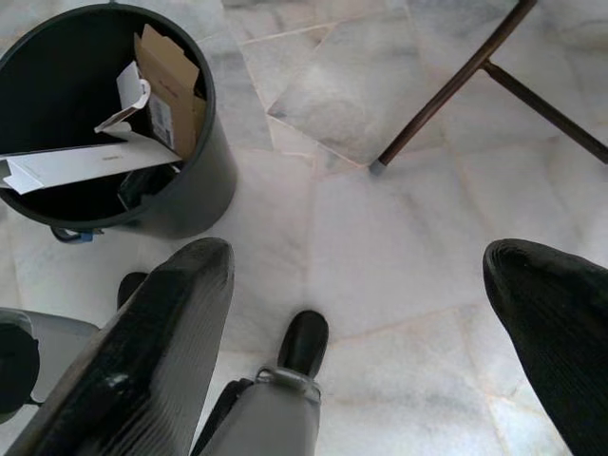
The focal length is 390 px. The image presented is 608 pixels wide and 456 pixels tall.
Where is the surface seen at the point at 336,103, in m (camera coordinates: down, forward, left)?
(-0.227, 0.730, -0.074)

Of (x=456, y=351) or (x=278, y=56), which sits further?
(x=278, y=56)

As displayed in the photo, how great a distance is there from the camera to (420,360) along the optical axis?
644 millimetres

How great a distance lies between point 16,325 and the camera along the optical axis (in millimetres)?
353

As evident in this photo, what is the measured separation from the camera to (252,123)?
2.397ft

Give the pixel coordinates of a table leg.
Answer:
(446, 90)

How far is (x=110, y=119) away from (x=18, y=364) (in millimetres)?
350

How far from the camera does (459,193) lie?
2.277 feet

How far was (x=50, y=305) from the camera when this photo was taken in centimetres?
69.8

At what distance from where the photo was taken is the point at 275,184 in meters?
0.71

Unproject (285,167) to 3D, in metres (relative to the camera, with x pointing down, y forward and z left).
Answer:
(-0.101, 0.715, 0.024)

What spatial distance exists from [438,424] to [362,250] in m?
0.31

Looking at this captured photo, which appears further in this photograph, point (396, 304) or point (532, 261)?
point (396, 304)

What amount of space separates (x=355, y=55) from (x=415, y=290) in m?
0.46

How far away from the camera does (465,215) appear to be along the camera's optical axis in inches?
27.09

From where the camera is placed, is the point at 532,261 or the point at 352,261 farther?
the point at 352,261

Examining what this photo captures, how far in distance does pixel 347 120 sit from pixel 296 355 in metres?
0.43

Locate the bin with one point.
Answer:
(204,180)

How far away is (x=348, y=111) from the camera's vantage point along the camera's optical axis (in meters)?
0.73
